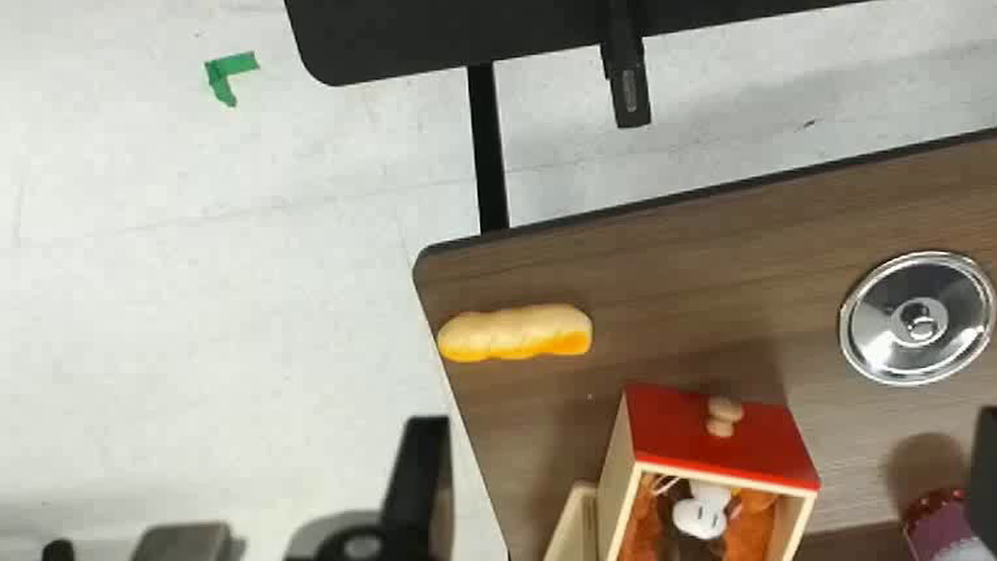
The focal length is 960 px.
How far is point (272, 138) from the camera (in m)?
1.354
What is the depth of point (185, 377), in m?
1.591
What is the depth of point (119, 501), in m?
1.745
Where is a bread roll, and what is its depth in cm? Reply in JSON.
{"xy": [513, 335], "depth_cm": 62.1}
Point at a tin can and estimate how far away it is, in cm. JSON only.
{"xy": [959, 559], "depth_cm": 62.9}
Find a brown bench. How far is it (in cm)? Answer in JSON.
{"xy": [709, 278], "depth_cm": 61.6}
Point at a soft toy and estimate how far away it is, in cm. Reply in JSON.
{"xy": [701, 517], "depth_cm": 62.3}
